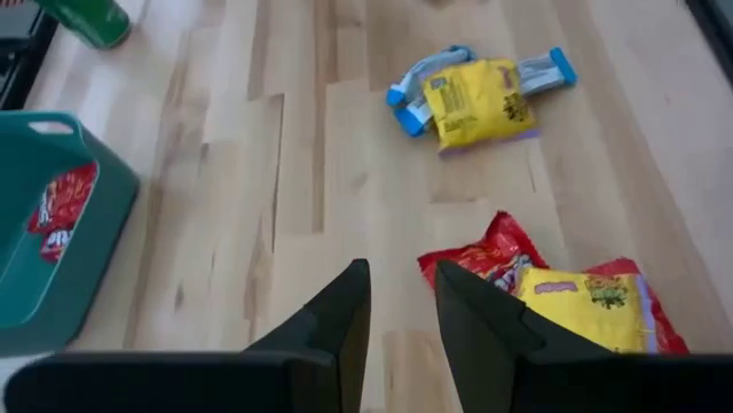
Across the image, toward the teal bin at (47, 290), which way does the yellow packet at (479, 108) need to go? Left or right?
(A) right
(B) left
B
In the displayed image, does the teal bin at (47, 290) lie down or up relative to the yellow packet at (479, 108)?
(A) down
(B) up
A
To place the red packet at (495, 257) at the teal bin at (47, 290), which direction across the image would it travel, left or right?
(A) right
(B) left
B
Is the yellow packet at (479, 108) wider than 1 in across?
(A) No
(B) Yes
B
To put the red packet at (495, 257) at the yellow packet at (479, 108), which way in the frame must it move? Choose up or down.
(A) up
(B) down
A
